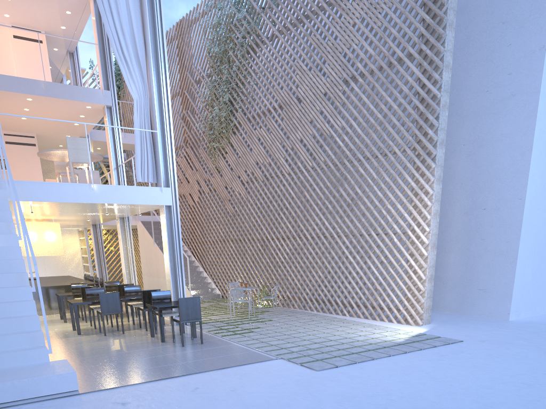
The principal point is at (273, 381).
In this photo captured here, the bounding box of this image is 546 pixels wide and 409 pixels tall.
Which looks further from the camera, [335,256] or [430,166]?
[335,256]

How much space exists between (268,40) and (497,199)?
335 cm

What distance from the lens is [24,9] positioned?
5.53 metres

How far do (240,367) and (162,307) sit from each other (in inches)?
46.9

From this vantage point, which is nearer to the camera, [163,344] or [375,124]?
[163,344]

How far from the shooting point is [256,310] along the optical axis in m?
5.81

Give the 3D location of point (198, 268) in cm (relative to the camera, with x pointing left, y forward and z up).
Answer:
(129, 754, 194)

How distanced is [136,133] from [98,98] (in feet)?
6.27

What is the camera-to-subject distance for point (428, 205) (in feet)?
13.5

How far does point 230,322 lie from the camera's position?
4.87 m

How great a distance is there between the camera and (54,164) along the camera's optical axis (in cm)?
474

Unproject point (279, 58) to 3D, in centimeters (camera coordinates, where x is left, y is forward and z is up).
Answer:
(-7, 519, 382)

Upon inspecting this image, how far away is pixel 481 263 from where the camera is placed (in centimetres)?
483

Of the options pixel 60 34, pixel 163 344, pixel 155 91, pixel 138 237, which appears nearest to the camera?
pixel 163 344

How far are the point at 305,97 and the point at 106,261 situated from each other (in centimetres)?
614

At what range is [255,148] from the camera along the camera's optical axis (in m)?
5.84

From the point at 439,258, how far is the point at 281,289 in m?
2.04

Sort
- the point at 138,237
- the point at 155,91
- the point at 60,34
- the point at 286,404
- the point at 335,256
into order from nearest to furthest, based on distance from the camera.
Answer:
the point at 286,404
the point at 155,91
the point at 335,256
the point at 60,34
the point at 138,237

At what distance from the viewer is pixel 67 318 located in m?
5.50

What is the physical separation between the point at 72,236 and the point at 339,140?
21.2ft

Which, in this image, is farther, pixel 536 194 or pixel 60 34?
pixel 60 34

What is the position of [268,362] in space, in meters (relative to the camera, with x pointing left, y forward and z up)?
(0.03, 3.23, 0.13)

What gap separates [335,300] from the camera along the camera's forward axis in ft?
17.6
